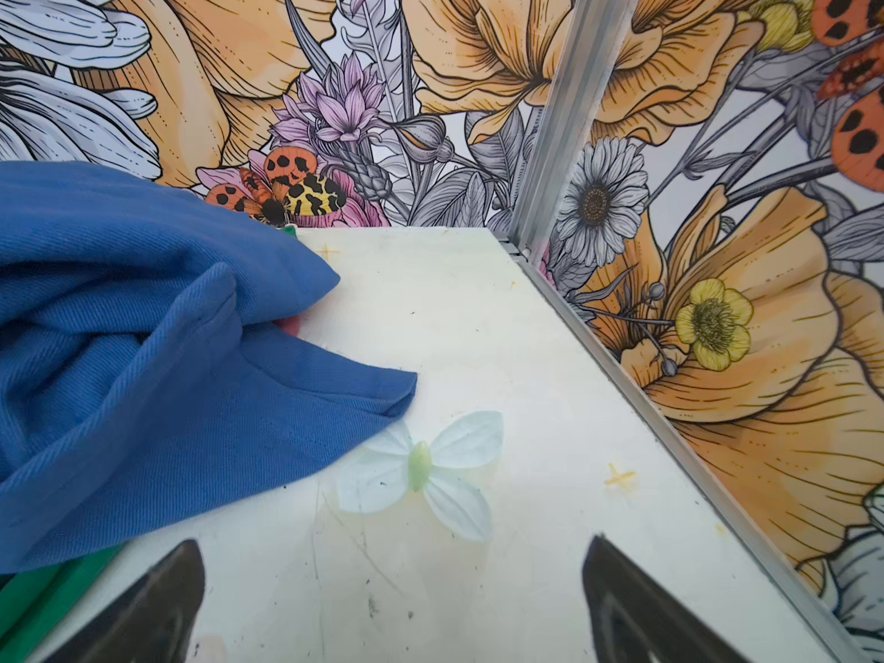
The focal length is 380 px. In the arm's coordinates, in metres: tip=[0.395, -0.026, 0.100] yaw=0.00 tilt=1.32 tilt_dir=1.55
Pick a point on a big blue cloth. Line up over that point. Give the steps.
Big blue cloth: pixel (91, 394)
Spot straight below the gripper: (368, 659)
Error right in the image ≈ -0.124 m
Error up in the image ≈ 0.070 m
Image right, in the arm's axes = (cos(yaw), sin(yaw)) = (cos(0.00), sin(0.00)) = (1.000, 0.000)
Image up, in the arm's axes = (-sin(yaw), cos(yaw)) = (0.000, 1.000)
Move = error right · image right + error up · image up = -0.124 · (1.000, 0.000) + 0.070 · (0.000, 1.000) = (-0.124, 0.070) m
New position = tip + move = (0.395, -0.026) + (-0.124, 0.070) = (0.271, 0.044) m
Length of the move = √((-0.124)² + 0.070²) = 0.142 m
Lined up already (within 0.02 m)? 0.142 ≥ 0.02, so no
